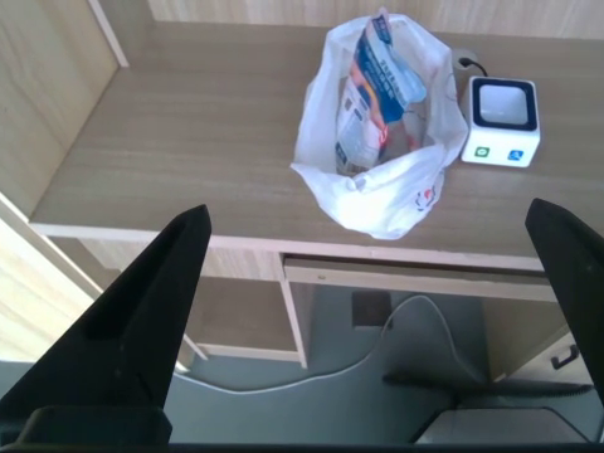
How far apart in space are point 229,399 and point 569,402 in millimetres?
861

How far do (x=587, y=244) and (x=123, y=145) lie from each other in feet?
1.993

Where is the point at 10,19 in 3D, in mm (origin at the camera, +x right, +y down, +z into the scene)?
(-327, -233, 497)

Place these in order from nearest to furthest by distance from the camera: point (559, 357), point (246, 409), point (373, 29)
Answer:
point (373, 29)
point (559, 357)
point (246, 409)

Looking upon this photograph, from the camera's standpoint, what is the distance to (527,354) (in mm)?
827

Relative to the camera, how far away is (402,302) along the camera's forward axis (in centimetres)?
115.9

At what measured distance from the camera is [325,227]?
507mm

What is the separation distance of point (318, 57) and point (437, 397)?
32.47 inches

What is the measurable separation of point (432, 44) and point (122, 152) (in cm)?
44.8

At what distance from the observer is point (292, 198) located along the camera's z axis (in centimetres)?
53.6

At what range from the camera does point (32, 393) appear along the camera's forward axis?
74 millimetres

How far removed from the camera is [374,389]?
1036 millimetres

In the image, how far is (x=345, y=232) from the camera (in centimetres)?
50.1

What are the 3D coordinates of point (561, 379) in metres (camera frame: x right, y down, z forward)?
(0.569, 0.335, 0.884)

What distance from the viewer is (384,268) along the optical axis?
569 millimetres

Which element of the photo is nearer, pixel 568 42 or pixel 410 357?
pixel 568 42

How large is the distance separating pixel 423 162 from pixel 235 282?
2.494 ft

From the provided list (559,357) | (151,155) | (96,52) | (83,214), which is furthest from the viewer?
(559,357)

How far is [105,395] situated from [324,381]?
1046 millimetres

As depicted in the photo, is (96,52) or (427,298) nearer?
(96,52)

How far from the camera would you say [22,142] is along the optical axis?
0.522m

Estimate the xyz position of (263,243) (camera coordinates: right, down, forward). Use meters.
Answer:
(-0.046, 0.021, 0.506)

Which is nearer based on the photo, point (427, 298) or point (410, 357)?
point (410, 357)
